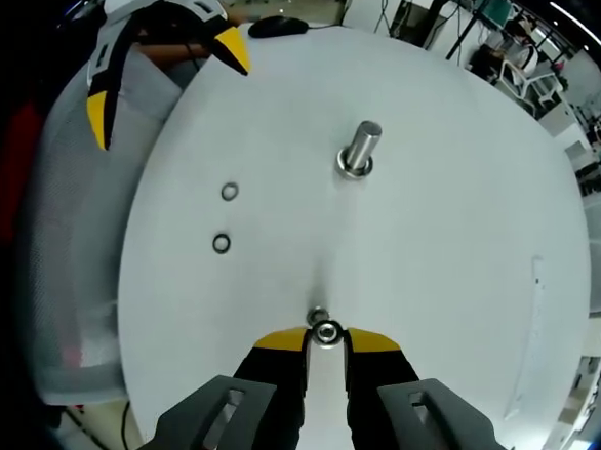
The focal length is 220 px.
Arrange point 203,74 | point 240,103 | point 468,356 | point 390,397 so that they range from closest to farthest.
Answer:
point 390,397, point 468,356, point 240,103, point 203,74

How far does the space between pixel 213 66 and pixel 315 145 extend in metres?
0.241

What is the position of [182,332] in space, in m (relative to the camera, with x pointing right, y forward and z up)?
(-0.116, 0.168, -0.101)

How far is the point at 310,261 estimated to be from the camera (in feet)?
0.617

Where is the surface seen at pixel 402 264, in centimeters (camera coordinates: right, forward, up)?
(9.7, 18.8, -3.8)

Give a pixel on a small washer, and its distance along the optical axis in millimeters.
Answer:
(327, 332), 108 millimeters

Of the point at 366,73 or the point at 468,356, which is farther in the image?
the point at 366,73

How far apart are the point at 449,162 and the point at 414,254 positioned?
13.9cm

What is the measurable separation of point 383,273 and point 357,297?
33 millimetres

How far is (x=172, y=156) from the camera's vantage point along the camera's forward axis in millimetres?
217

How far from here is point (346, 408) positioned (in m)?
0.150

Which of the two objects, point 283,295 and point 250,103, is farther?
point 250,103

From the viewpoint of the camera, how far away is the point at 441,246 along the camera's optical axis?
0.194 metres

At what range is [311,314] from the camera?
0.176 meters

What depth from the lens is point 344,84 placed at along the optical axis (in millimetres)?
249

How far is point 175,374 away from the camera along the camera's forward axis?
0.509ft

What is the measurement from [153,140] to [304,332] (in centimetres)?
29.2

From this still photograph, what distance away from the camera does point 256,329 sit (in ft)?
0.564
